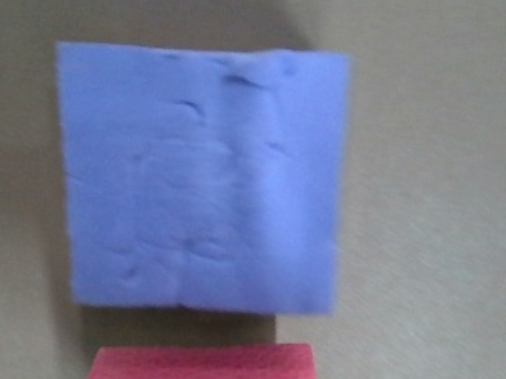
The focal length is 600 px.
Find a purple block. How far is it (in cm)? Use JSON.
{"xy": [203, 155], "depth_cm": 12.5}
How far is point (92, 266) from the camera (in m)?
0.132
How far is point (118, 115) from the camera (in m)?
0.124
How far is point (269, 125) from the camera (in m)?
0.123
